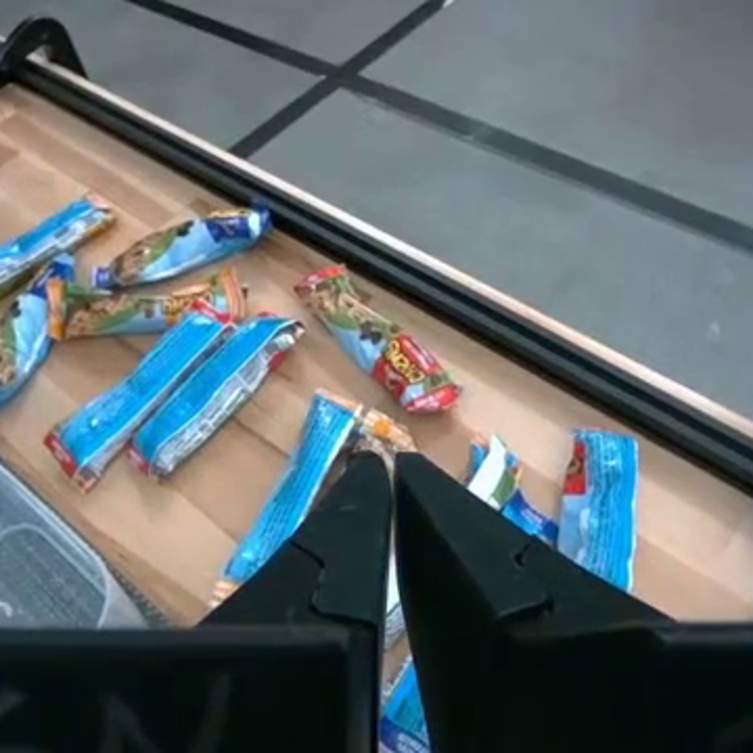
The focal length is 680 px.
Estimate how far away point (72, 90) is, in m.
0.61
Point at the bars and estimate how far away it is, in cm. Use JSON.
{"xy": [141, 394], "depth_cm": 39.6}
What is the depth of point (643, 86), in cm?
191.0
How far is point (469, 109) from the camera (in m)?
1.93
